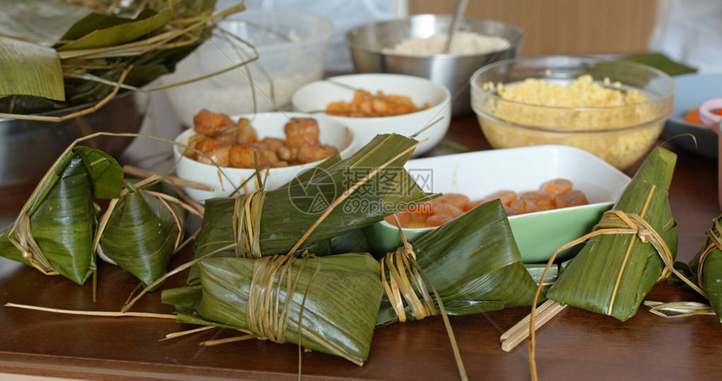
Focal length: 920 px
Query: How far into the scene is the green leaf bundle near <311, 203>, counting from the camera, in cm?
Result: around 60.8cm
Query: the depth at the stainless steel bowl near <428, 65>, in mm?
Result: around 940mm
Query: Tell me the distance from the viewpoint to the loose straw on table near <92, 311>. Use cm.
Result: around 60.7cm
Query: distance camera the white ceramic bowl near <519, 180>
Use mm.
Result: around 730mm
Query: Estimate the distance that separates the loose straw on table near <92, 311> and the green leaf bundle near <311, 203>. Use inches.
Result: around 6.3in
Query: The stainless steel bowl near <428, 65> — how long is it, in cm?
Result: around 18.0cm
